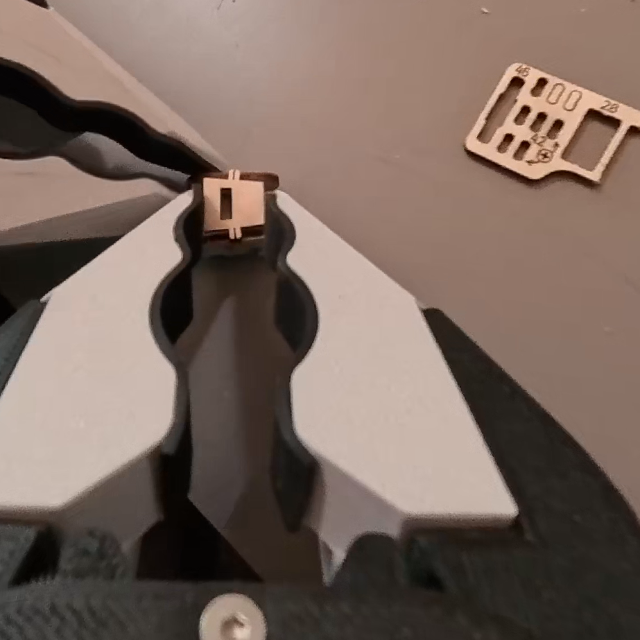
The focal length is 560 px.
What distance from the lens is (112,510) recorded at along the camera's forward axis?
2.65 inches

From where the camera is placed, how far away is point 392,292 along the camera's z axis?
0.101 m

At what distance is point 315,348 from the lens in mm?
88

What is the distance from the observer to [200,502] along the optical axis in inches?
6.47

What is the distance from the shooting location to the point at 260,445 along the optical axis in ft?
0.537

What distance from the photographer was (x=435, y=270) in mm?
161

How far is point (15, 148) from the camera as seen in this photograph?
0.541 ft

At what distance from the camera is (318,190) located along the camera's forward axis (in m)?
0.165
